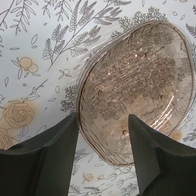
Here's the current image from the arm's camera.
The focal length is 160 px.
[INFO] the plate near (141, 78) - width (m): 0.160
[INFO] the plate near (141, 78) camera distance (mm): 191
